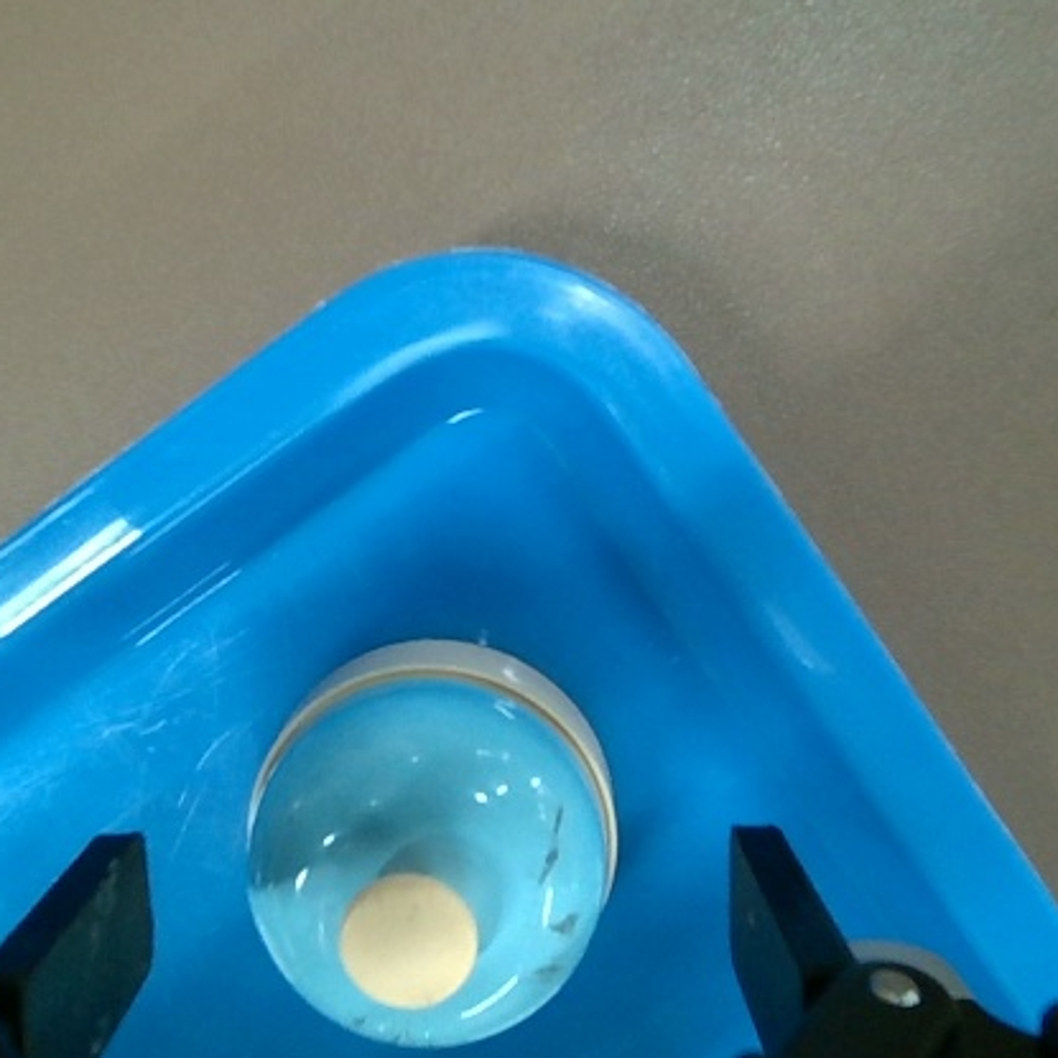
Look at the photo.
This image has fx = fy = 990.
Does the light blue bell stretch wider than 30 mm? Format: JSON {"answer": true}
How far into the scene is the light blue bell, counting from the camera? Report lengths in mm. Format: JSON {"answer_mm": 143}
